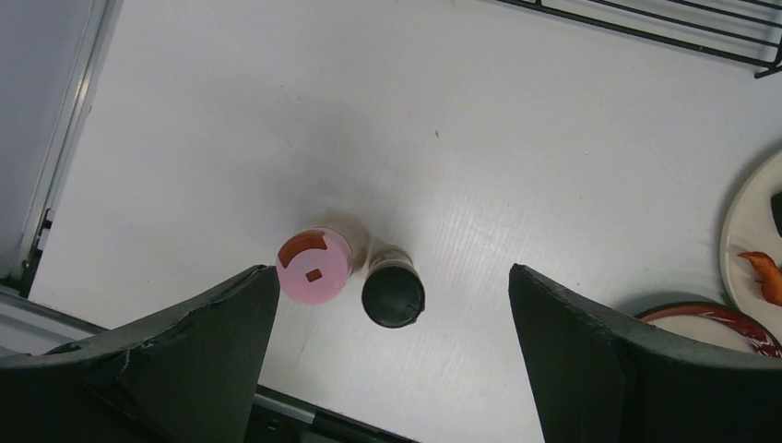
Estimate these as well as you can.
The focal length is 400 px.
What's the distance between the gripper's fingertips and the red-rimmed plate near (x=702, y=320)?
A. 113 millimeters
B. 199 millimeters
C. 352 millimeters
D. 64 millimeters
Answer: C.
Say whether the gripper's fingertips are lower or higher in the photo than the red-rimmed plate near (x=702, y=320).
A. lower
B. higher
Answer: B.
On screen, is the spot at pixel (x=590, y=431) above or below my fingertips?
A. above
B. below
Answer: B.
